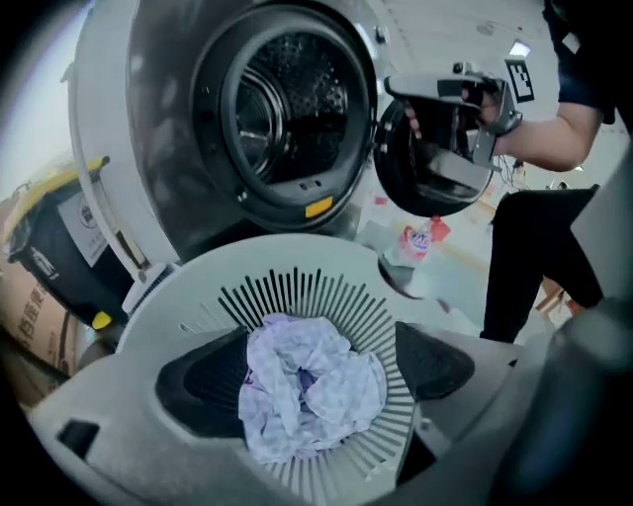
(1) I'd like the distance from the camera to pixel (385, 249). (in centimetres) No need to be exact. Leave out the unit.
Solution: 71
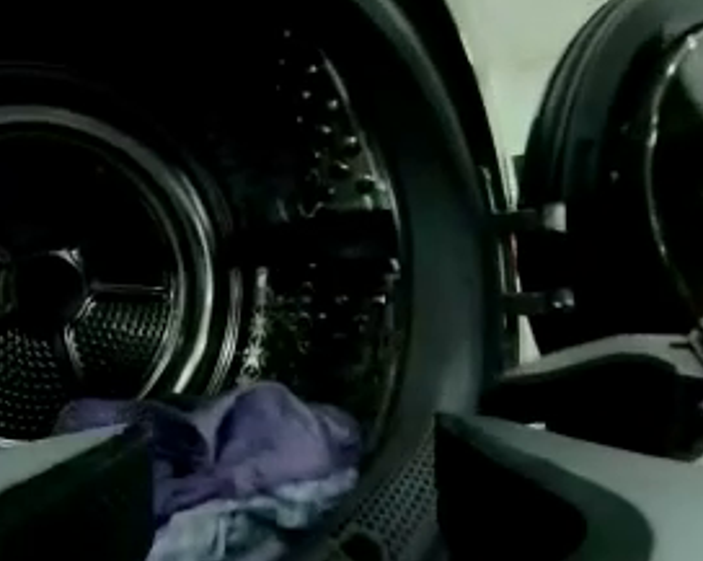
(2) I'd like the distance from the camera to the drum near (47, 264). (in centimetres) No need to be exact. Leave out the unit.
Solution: 42
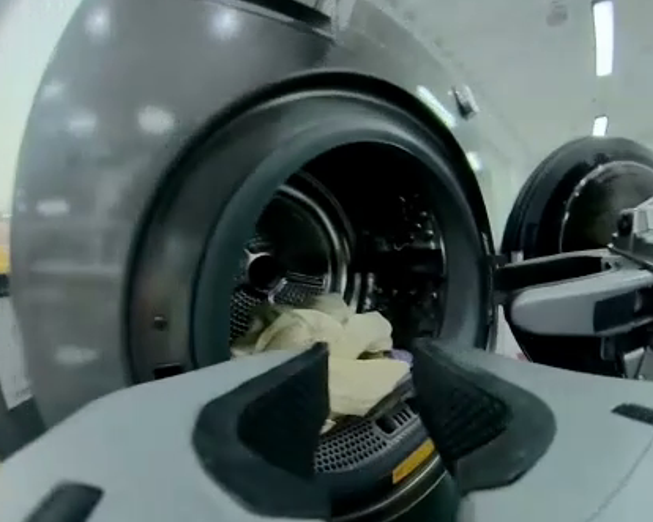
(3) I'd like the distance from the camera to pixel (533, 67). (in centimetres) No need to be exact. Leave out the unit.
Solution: 161
